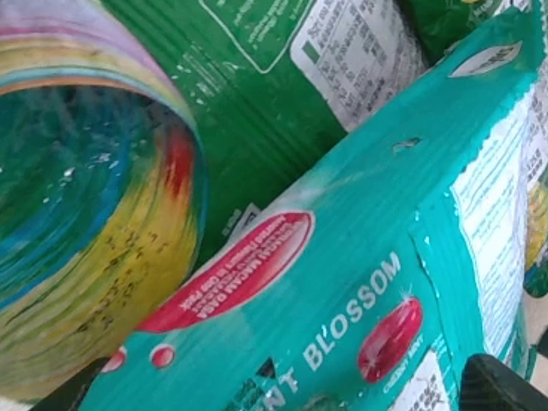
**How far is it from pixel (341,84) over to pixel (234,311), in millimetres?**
The distance is about 61mm.

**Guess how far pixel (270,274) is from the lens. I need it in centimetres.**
It's about 9.0cm away.

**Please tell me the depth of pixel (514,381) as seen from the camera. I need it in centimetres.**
I'd estimate 8.0cm.

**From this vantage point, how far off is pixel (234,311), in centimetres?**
Roughly 8.7cm from the viewpoint.

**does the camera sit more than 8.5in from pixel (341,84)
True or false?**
False.

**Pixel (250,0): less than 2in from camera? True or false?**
False.

